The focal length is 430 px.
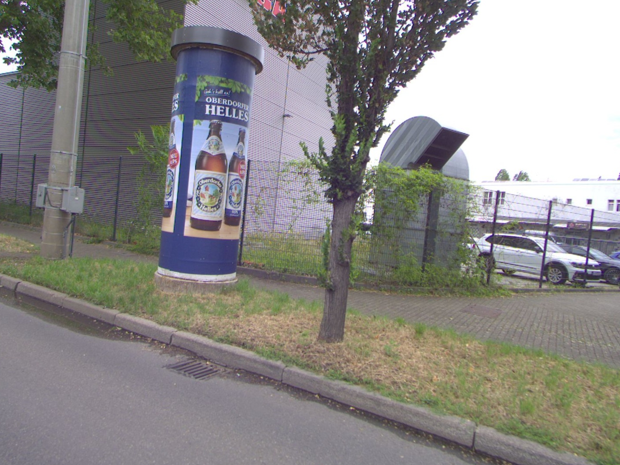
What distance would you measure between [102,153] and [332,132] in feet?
52.8

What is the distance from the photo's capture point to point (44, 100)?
20.4m

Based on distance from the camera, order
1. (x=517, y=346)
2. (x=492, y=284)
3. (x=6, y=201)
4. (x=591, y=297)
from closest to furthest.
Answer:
(x=517, y=346)
(x=492, y=284)
(x=591, y=297)
(x=6, y=201)

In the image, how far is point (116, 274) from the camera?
7808 mm

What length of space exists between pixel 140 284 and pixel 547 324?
301 inches

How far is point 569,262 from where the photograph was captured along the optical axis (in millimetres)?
15605

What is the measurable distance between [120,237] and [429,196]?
380 inches

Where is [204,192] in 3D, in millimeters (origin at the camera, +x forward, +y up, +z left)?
(6931, 627, 1702)

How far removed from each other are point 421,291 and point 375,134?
626 centimetres

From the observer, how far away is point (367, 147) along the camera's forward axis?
4808mm

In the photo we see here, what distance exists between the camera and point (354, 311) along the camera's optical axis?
22.7 ft

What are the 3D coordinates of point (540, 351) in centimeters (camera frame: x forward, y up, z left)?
(579, -149, -301)

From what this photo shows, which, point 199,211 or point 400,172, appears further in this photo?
point 400,172

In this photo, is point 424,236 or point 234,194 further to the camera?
point 424,236

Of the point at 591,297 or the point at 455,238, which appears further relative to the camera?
the point at 591,297

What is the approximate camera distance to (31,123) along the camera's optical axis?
21.0m

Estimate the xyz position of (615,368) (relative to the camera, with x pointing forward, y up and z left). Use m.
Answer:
(5.31, -1.56, -3.62)

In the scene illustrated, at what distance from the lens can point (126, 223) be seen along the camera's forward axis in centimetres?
1472

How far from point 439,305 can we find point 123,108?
1462 cm

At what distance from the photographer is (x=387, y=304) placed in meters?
8.83

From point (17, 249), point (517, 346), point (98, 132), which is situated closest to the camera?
point (517, 346)

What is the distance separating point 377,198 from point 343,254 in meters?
5.37

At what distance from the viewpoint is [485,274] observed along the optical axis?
11.2 m
